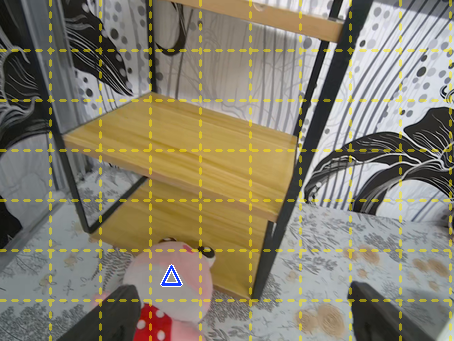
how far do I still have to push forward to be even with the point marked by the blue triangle 118 millimeters more.
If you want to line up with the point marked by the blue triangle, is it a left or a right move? The answer is left.
